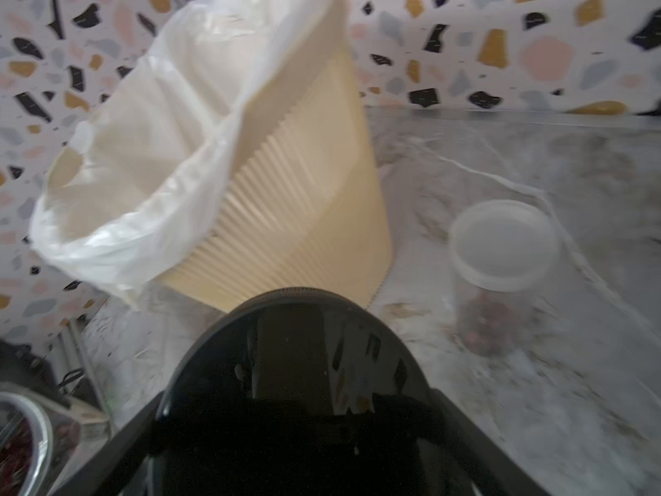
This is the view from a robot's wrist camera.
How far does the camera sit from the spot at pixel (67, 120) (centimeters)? 53.2
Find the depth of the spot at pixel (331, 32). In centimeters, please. 15.9
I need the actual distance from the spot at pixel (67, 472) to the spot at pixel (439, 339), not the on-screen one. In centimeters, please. 34.5
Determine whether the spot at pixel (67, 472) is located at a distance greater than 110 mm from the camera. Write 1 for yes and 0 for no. 1
